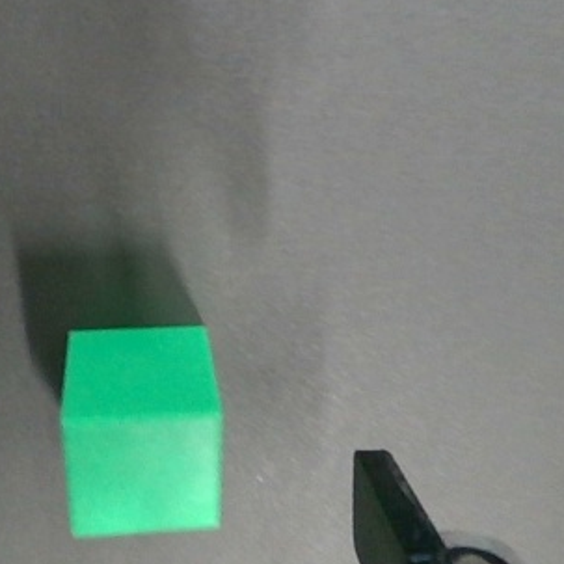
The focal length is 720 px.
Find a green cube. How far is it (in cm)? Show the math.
Location: (142, 429)
Edge pixels: (135, 327), (149, 534)
Size in the image = √((149 − 135)² + (534 − 327)²) = 207 px
Physical size ≈ 4.8 cm
Distance from the camera = focal length × physical size ÷ size in the image = 720 × 4.8 ÷ 207 = 16.7 cm
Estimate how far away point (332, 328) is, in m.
0.187
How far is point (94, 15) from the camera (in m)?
0.149
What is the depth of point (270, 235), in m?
0.174
